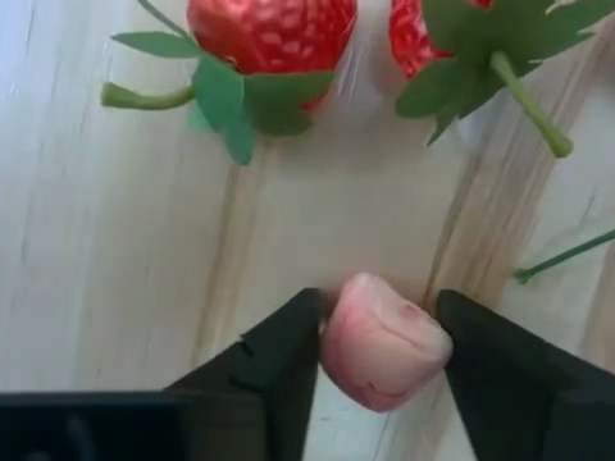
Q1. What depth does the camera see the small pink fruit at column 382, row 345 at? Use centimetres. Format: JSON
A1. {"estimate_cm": 8.5}

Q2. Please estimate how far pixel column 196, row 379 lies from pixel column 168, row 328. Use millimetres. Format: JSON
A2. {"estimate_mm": 55}

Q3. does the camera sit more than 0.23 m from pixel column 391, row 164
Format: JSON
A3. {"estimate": false}

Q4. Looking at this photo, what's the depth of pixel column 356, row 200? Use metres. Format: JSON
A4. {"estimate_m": 0.103}

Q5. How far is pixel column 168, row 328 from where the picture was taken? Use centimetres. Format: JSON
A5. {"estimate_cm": 11.3}

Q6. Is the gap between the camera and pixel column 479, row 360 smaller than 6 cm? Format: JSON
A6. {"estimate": false}

